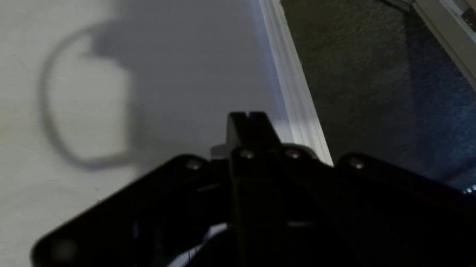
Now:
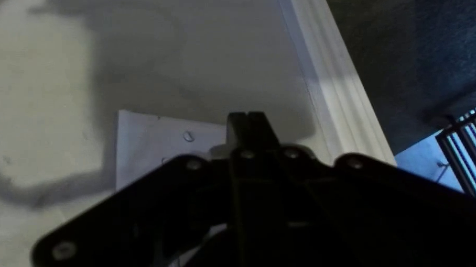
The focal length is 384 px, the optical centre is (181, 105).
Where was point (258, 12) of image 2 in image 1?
[256, 98]
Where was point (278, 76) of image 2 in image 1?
hidden
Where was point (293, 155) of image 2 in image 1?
on the gripper
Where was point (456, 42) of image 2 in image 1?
[453, 119]
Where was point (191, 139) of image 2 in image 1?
hidden
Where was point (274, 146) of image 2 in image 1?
on the gripper
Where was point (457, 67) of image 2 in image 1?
[455, 142]
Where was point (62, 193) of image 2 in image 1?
hidden
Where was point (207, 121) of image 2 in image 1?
hidden
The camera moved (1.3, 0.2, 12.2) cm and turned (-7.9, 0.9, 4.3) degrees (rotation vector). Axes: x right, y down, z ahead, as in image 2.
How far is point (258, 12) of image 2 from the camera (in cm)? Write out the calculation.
Match in image 1: (256, 98)
Lens distortion: small
Corrected for the turn = (256, 98) rotated by (7.9, -0.9, -4.3) degrees = (248, 39)
Shift in y = 39 - 12 = 27 px
Pixels from centre = 39 - 105 = -66 px
Depth = (focal length · move down - pixels from centre · move ahead) / shift = (384 · 0.2 - (-66) · 12.2) / 27 = (76.8 - (-805.2)) / 27 = 882 / 27 = 32.7 cm
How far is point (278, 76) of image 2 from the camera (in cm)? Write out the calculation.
Match in image 1: hidden, so can't triangulate
Depth ≈ 29.0 cm
